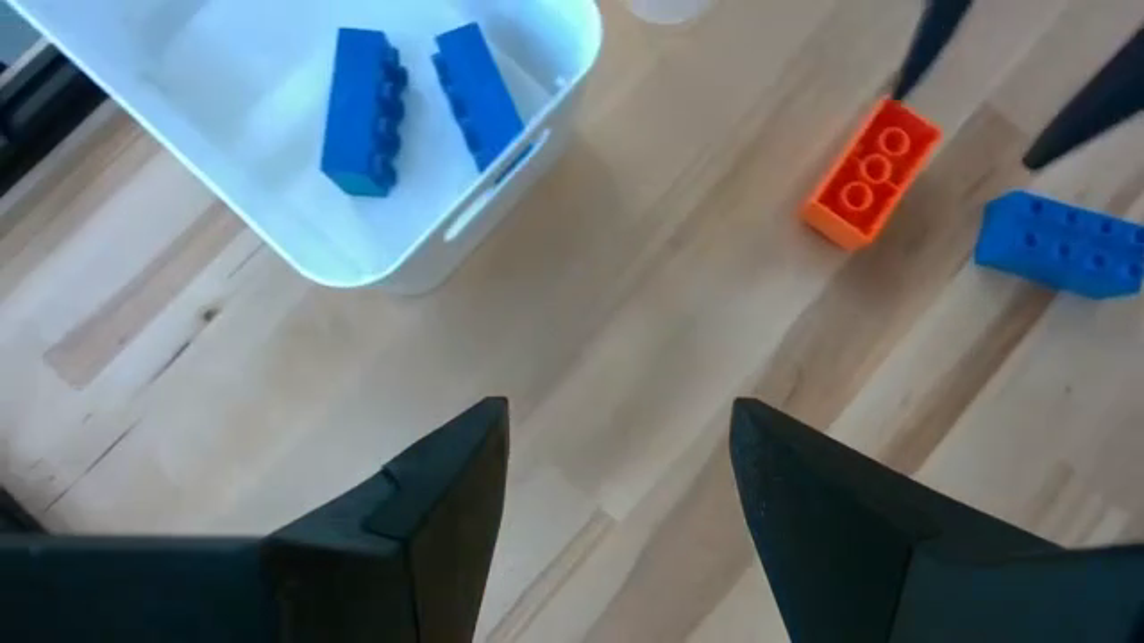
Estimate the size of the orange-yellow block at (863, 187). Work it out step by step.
Actual span ≈ 6.7 cm
Edge pixels: (829, 236), (916, 114)
Span in pixels = √((916 − 829)² + (236 − 114)²) = 150 px
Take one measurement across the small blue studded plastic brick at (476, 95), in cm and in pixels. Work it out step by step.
Actual span ≈ 2.4 cm
Edge pixels: (453, 106), (504, 83)
Span in pixels = √((504 − 453)² + (106 − 83)²) = 56 px
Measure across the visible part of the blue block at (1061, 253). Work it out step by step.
Actual span ≈ 3.7 cm
Edge pixels: (1052, 287), (1074, 208)
Span in pixels = √((1074 − 1052)² + (287 − 208)²) = 82 px
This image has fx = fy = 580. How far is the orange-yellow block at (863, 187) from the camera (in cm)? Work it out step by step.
Depth = focal length × actual span / span in pixels = 580 × 6.7 / 150 = 25.9 cm
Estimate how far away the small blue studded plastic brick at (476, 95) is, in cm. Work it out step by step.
Depth = focal length × actual span / span in pixels = 580 × 2.4 / 56 = 24.9 cm
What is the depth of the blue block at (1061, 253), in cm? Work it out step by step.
Depth = focal length × actual span / span in pixels = 580 × 3.7 / 82 = 26.2 cm
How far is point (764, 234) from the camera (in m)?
0.28
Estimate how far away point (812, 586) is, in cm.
7.8
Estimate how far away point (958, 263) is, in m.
0.28
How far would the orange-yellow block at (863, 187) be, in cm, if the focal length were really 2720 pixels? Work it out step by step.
Depth = focal length × actual span / span in pixels = 2720 × 6.7 / 150 = 121.5 cm
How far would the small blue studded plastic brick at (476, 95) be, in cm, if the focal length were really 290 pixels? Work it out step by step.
Depth = focal length × actual span / span in pixels = 290 × 2.4 / 56 = 12.4 cm
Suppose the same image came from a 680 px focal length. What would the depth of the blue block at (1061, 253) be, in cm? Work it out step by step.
Depth = focal length × actual span / span in pixels = 680 × 3.7 / 82 = 30.7 cm
